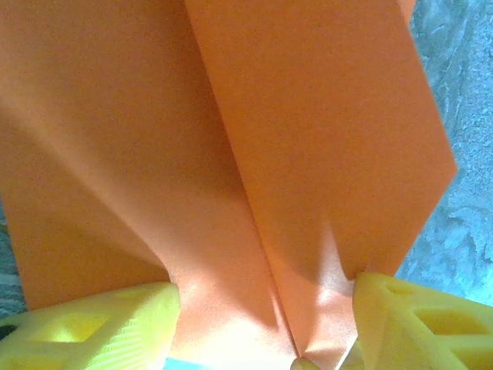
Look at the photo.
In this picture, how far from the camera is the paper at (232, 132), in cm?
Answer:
7.6cm
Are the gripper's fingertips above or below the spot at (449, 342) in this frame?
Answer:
above
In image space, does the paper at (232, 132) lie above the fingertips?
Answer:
yes
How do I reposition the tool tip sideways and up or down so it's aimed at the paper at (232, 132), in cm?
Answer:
left: 0.6cm and up: 4.6cm
